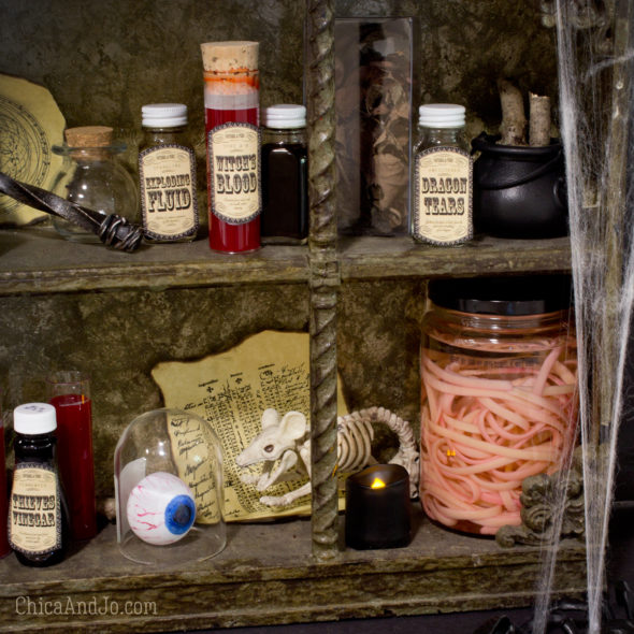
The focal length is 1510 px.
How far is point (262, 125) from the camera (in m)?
0.922
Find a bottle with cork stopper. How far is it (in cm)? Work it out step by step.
Position in the image: (233, 144)
Edge pixels: (231, 43), (235, 251)
Apparent size = √((235 - 231)² + (251 - 43)²) = 208 px
Physical size ≈ 12.4 cm
Distance from the camera = focal length · physical size / apparent size = 1510 · 12.4 / 208 = 90.0 cm
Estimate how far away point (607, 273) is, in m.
0.922
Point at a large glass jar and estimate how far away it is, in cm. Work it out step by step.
Position in the image: (493, 395)
Edge pixels: (470, 531), (515, 277)
Apparent size = √((515 - 470)² + (531 - 277)²) = 258 px
Physical size ≈ 16.4 cm
Distance from the camera = focal length · physical size / apparent size = 1510 · 16.4 / 258 = 96.0 cm
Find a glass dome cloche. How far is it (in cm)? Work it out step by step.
Position in the image: (169, 489)
Edge pixels: (167, 408), (172, 563)
Apparent size = √((172 - 167)² + (563 - 408)²) = 155 px
Physical size ≈ 10.1 cm
Distance from the camera = focal length · physical size / apparent size = 1510 · 10.1 / 155 = 98.4 cm
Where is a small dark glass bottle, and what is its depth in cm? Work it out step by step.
Position in the image: (37, 489)
Edge pixels: (32, 403), (39, 564)
Apparent size = √((39 - 32)² + (564 - 403)²) = 161 px
Physical size ≈ 10.0 cm
Distance from the camera = focal length · physical size / apparent size = 1510 · 10.0 / 161 = 93.8 cm
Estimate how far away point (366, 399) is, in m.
1.048
